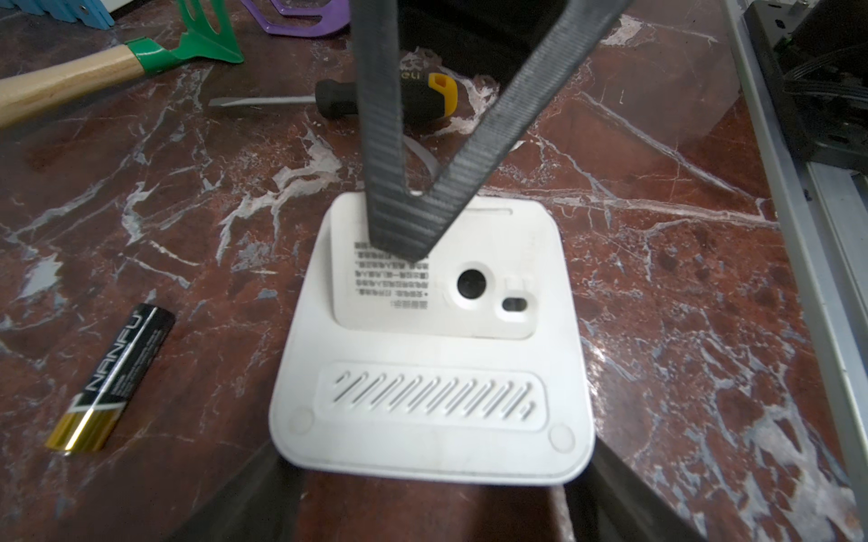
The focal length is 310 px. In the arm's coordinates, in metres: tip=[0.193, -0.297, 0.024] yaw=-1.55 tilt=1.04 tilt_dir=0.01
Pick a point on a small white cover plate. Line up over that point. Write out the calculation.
Small white cover plate: at (469, 310)
Going straight down, the gripper lands at: (433, 441)
Error right in the image ≈ 0.010 m
Error up in the image ≈ 0.027 m
Image right, in the arm's axes = (cos(yaw), sin(yaw)) = (cos(-1.55), sin(-1.55)) = (0.021, -1.000)
Image up, in the arm's axes = (-sin(yaw), cos(yaw)) = (1.000, 0.021)
Move = error right × image right + error up × image up = 0.010 × (0.021, -1.000) + 0.027 × (1.000, 0.021) = (0.027, -0.009) m
New position = tip + move = (0.193, -0.297) + (0.027, -0.009) = (0.220, -0.306) m
Length of the move = √(0.027² + (-0.009)²) = 0.028 m
Lined up to begin with (within 0.02 m)? 0.028 ≥ 0.02, so no
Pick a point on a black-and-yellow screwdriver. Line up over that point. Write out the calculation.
Black-and-yellow screwdriver: at (426, 101)
Going straight down, the gripper lands at: (433, 441)
Error right in the image ≈ -0.003 m
Error up in the image ≈ 0.168 m
Image right, in the arm's axes = (cos(yaw), sin(yaw)) = (cos(-1.55), sin(-1.55)) = (0.021, -1.000)
Image up, in the arm's axes = (-sin(yaw), cos(yaw)) = (1.000, 0.021)
Move = error right × image right + error up × image up = -0.003 × (0.021, -1.000) + 0.168 × (1.000, 0.021) = (0.168, 0.007) m
New position = tip + move = (0.193, -0.297) + (0.168, 0.007) = (0.361, -0.290) m
Length of the move = √(0.168² + 0.007²) = 0.168 m
Lined up to begin with (within 0.02 m)? 0.168 ≥ 0.02, so no
